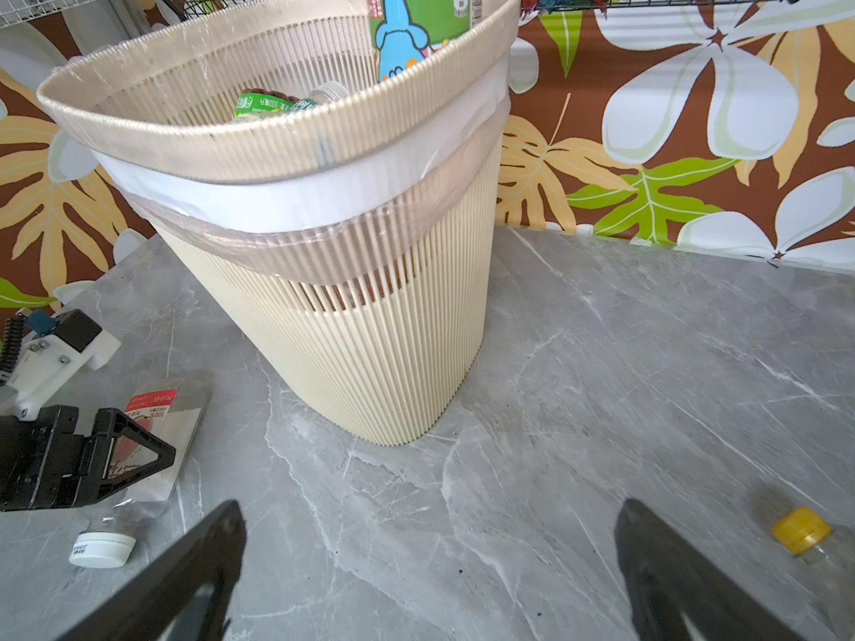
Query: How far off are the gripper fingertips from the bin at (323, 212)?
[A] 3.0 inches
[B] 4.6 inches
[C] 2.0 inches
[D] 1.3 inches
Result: [B] 4.6 inches
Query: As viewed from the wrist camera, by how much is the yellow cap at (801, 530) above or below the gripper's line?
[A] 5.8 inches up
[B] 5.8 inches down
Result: [B] 5.8 inches down
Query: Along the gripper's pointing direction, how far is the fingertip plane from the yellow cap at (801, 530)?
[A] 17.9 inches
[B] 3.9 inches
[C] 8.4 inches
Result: [B] 3.9 inches
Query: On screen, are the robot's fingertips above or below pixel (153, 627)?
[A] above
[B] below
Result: [A] above
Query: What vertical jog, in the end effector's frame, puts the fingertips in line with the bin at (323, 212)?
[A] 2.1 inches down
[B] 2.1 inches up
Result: [B] 2.1 inches up
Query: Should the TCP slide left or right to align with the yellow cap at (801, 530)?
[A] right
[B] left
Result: [A] right
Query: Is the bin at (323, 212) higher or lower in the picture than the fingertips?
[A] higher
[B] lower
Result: [A] higher
